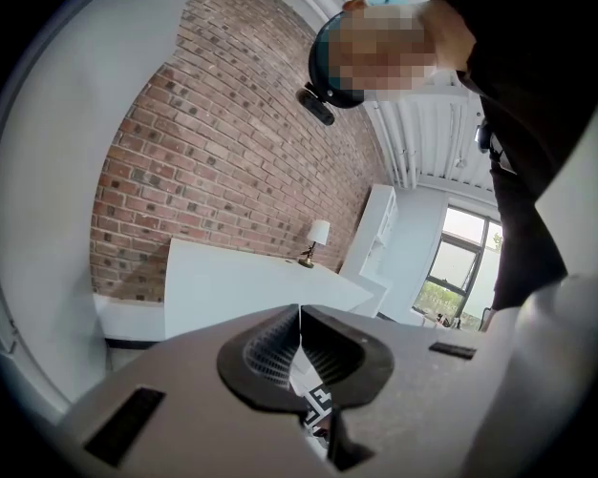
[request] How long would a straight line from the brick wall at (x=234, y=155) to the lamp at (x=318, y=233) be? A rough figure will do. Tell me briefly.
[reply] ~75 centimetres
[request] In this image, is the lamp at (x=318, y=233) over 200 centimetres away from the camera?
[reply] No
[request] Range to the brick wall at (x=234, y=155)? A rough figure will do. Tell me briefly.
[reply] Maybe 63 centimetres.
